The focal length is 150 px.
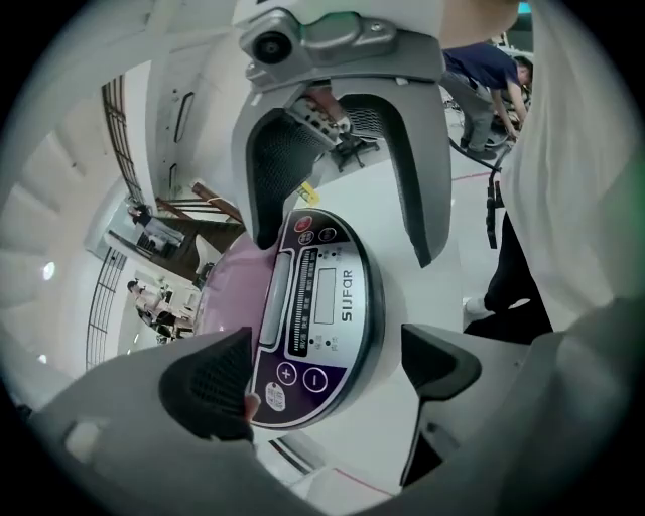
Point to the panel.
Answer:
[323, 303]

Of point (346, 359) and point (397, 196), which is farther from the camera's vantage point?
point (397, 196)

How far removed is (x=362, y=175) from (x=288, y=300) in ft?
1.721

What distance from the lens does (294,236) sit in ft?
0.471

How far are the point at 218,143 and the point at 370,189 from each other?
150.52 inches

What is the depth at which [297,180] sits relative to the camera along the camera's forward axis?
0.444ft

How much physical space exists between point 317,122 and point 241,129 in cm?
6.8

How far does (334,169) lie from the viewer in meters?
2.078

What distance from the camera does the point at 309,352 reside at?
0.086 metres

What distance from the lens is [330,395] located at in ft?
0.229

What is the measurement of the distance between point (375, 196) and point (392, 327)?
348mm

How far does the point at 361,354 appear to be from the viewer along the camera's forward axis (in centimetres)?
7.7

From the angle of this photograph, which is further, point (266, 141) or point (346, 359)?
point (266, 141)

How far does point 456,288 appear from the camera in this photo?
0.203 m

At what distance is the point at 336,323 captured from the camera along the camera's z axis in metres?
0.090

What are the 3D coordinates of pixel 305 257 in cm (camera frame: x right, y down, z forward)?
(-1.5, 0.3, 12.4)

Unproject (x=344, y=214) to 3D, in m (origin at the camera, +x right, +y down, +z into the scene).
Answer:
(0.062, -0.124, 0.464)

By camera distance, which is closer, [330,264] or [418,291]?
[330,264]
